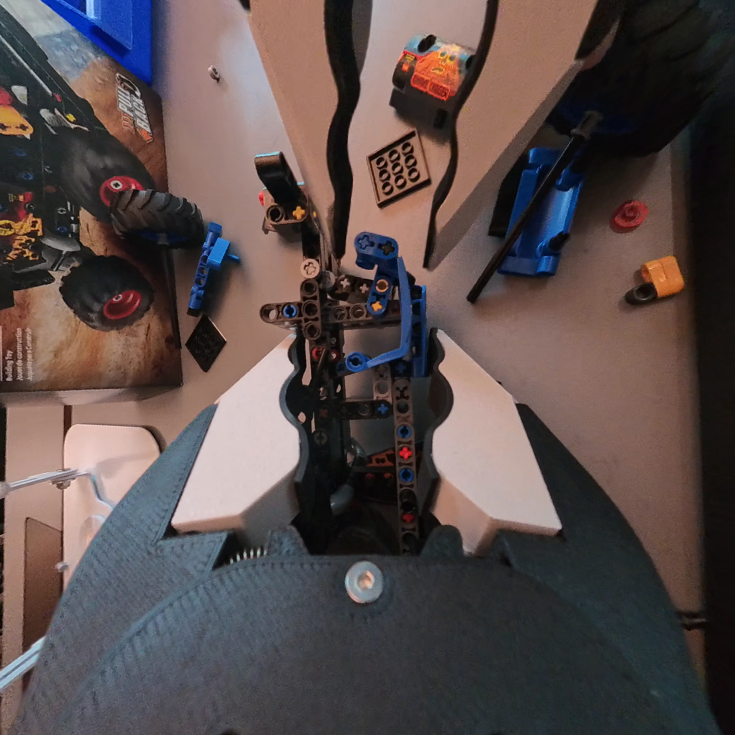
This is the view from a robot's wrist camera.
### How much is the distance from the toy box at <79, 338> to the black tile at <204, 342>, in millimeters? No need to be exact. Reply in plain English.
As the crow flies, the toy box at <79, 338> to the black tile at <204, 342> is 72 mm.

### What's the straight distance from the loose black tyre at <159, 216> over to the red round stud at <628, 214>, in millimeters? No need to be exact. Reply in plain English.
The direct distance between the loose black tyre at <159, 216> and the red round stud at <628, 214> works out to 260 mm.

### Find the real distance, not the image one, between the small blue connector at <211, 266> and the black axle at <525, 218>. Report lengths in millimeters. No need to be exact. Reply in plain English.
The small blue connector at <211, 266> and the black axle at <525, 218> sit about 184 mm from each other.

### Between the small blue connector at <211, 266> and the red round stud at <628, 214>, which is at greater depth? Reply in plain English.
Checking the small blue connector at <211, 266> against the red round stud at <628, 214>, the farther from the camera turns out to be the small blue connector.

